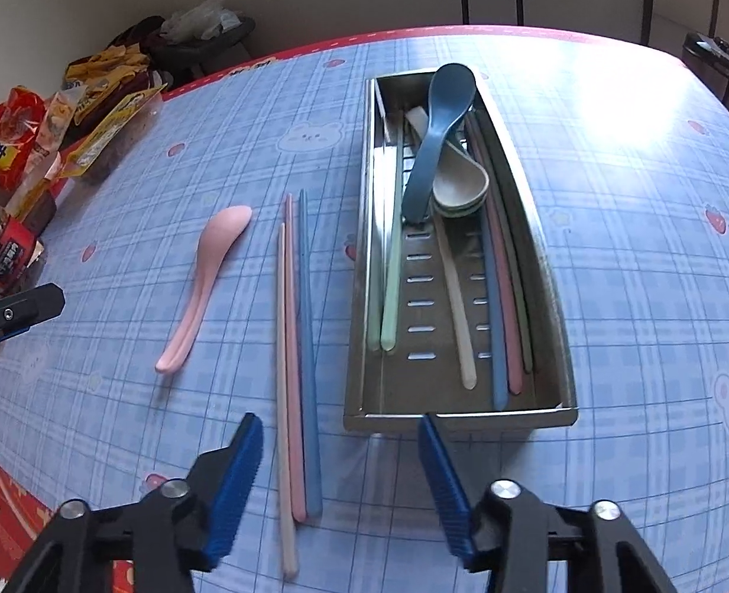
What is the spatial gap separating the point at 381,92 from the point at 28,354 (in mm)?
461

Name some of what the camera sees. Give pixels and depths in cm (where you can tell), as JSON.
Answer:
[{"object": "blue spoon", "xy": [438, 134], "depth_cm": 23.3}, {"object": "tray", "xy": [554, 311], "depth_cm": 14.6}, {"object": "counter", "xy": [666, 264]}]

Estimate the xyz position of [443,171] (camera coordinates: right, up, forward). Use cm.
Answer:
(5.3, 8.4, 23.1)

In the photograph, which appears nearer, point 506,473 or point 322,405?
point 506,473

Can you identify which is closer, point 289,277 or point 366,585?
point 366,585

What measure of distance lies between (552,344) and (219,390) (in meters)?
0.187

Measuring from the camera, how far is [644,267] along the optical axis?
0.186 meters

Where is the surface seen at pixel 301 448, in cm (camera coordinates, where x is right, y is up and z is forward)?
(-3.2, -7.9, 17.5)

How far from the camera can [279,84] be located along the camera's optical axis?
0.398m

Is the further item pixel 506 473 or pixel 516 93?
pixel 516 93

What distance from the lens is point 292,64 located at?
0.428m

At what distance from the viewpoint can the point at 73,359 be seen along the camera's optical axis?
252 mm

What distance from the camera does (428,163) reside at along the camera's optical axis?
0.229m

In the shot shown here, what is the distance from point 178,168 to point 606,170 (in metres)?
0.418

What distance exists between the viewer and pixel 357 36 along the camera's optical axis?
17.36 inches

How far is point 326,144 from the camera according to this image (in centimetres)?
30.4

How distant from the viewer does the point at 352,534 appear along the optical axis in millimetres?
152

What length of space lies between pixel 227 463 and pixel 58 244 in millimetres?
491
